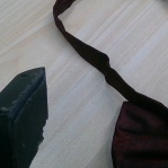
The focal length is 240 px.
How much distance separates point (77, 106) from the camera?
0.513 ft

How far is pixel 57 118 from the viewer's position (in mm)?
155

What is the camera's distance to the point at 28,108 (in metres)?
0.084

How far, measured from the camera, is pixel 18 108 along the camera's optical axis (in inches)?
3.01

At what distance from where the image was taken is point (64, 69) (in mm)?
170

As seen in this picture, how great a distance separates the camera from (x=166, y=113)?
13.5 cm

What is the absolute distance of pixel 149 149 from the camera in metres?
0.128

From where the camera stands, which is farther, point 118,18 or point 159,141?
point 118,18

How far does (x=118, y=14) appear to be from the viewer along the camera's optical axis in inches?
7.38

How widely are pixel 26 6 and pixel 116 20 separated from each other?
0.077 meters

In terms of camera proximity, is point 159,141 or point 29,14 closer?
point 159,141

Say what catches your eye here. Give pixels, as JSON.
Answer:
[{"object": "dark bow tie", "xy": [163, 156]}]

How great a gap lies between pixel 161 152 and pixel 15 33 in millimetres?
137

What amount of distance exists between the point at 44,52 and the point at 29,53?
0.011 meters

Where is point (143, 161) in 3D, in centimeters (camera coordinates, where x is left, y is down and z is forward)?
(-3.2, 4.1, 12.9)

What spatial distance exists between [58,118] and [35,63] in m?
0.046

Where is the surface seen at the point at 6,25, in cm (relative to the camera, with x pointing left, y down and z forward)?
(6.2, -4.7, 19.7)

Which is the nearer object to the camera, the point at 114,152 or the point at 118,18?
the point at 114,152
